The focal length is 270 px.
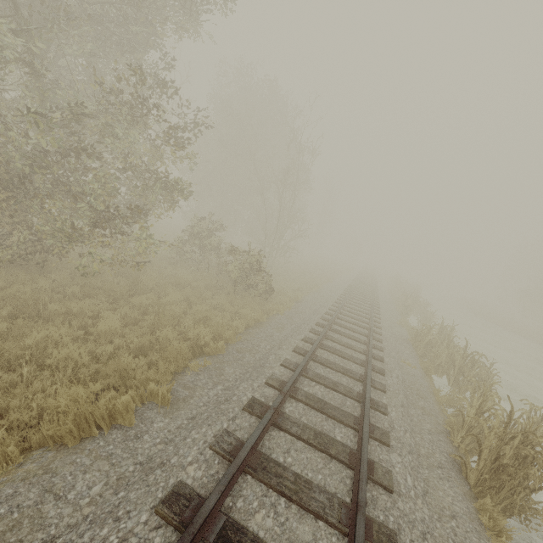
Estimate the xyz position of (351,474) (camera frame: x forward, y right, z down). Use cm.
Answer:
(400, 118, 299)

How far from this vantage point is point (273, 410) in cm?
452

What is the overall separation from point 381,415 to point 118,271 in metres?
10.4

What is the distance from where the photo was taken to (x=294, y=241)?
34.2 metres

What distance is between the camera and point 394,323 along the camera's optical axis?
14750 millimetres

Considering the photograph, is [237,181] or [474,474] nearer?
[474,474]

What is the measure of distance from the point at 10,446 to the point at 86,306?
408 cm

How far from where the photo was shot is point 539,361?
763 inches

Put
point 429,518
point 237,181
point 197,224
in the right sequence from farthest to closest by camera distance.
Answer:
point 237,181 > point 197,224 > point 429,518

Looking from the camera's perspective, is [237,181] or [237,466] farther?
[237,181]

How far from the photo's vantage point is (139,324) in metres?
7.56

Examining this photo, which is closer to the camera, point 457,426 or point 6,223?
point 457,426

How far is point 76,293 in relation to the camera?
7844mm

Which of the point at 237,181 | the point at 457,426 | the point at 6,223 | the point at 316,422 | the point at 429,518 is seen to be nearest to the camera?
the point at 429,518

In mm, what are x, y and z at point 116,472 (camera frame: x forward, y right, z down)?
(3244, -1850, 2398)

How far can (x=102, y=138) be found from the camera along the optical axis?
889cm

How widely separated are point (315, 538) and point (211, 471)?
138cm

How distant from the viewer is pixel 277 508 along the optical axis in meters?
3.21

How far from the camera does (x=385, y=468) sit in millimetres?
4211

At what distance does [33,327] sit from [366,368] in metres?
8.20

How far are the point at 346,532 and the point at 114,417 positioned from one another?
3354mm
